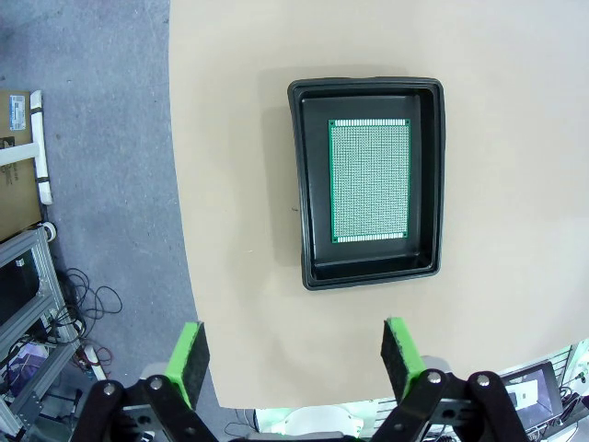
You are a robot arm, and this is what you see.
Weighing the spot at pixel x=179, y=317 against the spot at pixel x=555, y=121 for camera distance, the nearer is the spot at pixel x=555, y=121.
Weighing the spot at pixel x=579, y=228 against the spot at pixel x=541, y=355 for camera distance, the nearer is the spot at pixel x=579, y=228.
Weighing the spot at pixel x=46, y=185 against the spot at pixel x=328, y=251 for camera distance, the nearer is the spot at pixel x=328, y=251.
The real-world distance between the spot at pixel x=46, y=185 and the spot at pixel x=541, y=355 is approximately 66 in.
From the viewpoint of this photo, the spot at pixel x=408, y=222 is 13 in away.
